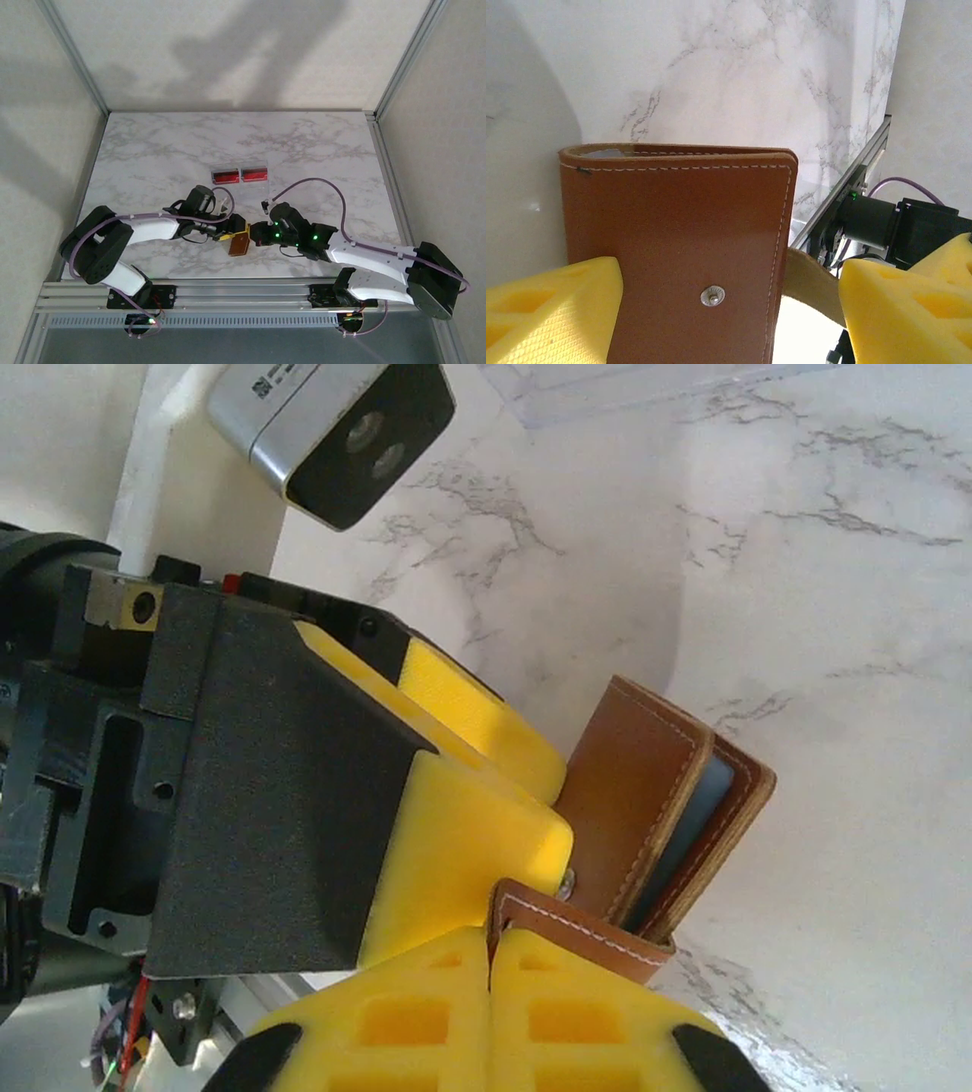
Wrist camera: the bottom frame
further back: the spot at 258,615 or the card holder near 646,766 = card holder near 646,766
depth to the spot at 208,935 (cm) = 8.8
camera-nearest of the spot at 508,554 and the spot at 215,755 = spot at 215,755
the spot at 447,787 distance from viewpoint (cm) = 8.6
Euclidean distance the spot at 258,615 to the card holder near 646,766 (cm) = 8.8
